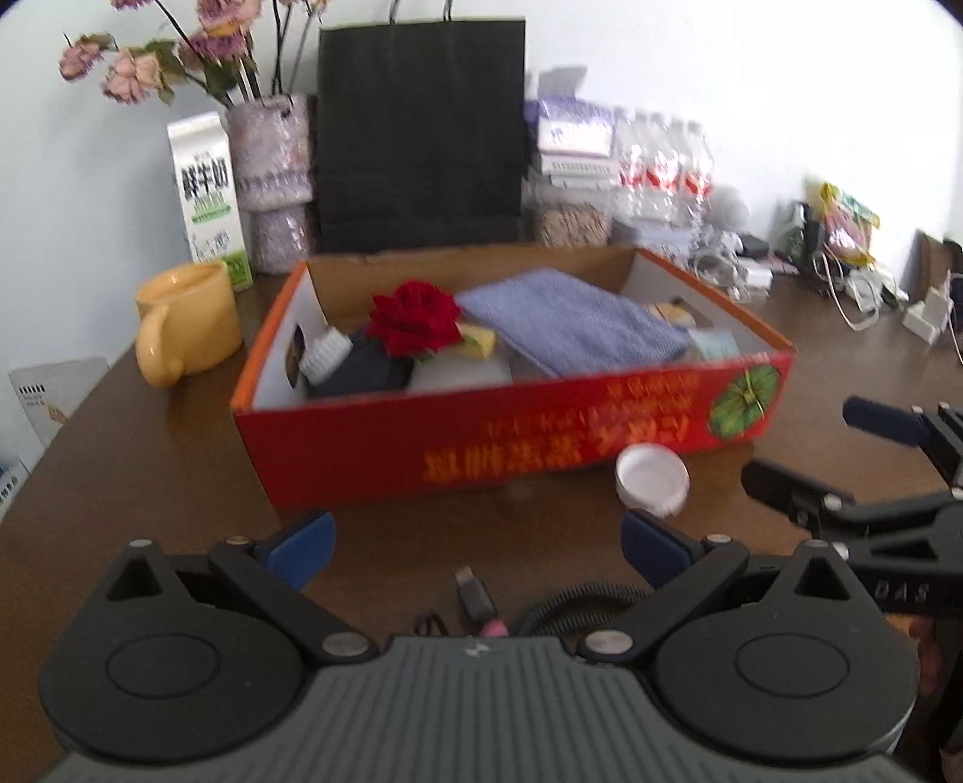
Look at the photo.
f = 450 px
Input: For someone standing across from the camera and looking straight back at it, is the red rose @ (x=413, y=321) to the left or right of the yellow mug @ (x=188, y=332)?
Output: Left
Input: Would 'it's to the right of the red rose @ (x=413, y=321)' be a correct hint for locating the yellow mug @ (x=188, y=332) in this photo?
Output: No
